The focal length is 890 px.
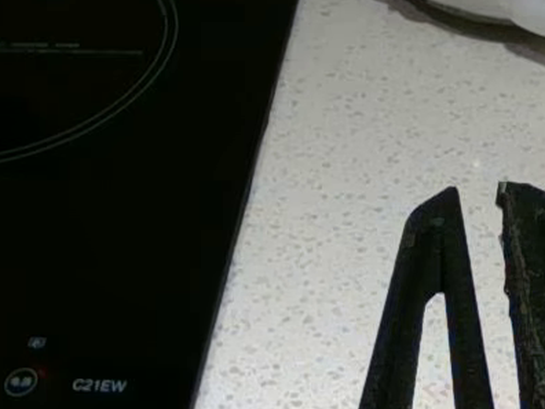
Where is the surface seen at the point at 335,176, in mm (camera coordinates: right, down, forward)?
(31, -13, 422)

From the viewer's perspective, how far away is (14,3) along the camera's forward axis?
54.9 centimetres

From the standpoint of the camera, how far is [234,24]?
509 mm

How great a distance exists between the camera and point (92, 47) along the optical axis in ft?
1.672

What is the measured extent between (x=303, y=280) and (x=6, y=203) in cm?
14.6

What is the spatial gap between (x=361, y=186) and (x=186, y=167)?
8.4 cm

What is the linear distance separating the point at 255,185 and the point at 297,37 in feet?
0.370

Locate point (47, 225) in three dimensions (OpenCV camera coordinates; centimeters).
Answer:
(-9.8, 1.0, 42.1)

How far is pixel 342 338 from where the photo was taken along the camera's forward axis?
36.1cm

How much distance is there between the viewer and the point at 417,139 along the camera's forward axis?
43.2 cm

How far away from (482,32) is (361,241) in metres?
0.162

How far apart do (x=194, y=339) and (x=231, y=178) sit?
0.090m

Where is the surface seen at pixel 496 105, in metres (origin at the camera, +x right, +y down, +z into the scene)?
(0.114, -0.051, 0.442)

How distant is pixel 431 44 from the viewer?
0.481m

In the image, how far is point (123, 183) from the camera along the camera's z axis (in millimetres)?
433

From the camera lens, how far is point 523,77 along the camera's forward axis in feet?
1.483

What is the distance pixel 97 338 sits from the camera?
0.374 metres
